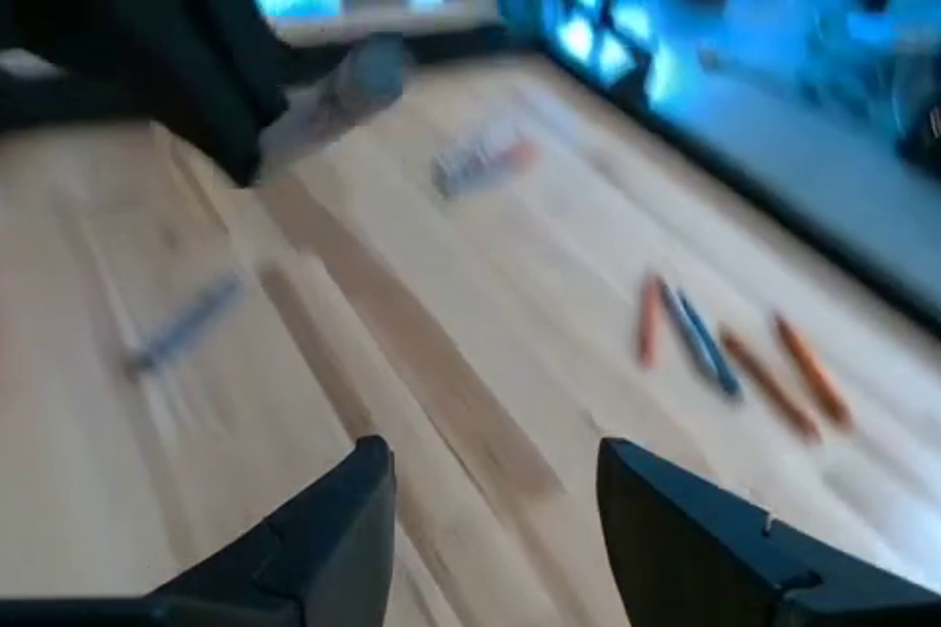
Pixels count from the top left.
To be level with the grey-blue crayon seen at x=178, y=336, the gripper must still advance 26.3 cm.
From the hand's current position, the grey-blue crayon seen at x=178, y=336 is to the left.
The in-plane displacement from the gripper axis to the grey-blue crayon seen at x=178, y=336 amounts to 17.1 cm left and 6.8 cm down.
